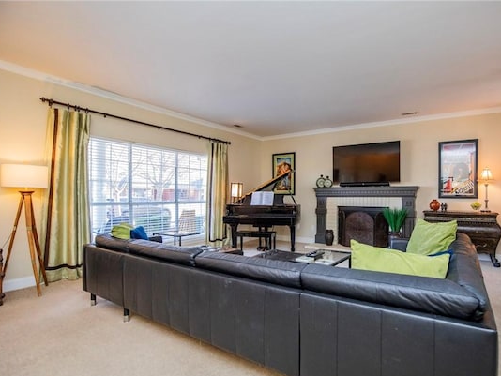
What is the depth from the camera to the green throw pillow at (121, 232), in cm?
297.8
